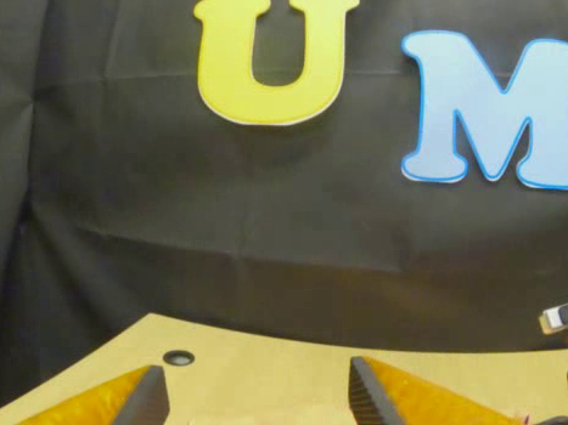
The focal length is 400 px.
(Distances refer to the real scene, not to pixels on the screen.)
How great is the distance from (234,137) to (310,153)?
0.544ft

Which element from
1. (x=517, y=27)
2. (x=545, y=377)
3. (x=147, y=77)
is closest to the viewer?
(x=545, y=377)

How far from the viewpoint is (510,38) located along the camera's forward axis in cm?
63.9

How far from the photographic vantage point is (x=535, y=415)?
1.439 ft

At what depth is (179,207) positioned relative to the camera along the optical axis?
82.0 cm

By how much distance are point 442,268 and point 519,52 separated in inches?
20.83

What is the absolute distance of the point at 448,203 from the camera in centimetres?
68.6

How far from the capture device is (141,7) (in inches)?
34.21

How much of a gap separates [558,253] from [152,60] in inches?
40.81

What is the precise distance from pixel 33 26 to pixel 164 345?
43.96 inches

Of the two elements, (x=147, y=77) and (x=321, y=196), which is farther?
(x=147, y=77)

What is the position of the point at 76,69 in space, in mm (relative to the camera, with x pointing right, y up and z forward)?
(-575, 447, 901)

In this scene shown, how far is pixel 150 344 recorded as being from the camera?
2.224ft

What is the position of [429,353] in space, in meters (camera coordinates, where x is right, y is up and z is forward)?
(0.293, -0.321, 0.691)

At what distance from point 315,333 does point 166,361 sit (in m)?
0.30

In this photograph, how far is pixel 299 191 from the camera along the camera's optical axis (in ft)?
2.49

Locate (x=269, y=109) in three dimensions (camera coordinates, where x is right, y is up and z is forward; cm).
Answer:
(-2.9, 24.1, 77.9)

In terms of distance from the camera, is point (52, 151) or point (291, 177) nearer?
point (291, 177)

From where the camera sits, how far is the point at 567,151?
60.8 centimetres

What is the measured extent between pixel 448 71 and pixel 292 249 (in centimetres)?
51.2

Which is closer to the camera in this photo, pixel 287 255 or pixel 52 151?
pixel 287 255

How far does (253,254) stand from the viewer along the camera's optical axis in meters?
0.78

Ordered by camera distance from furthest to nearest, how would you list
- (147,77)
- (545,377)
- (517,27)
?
(147,77)
(517,27)
(545,377)
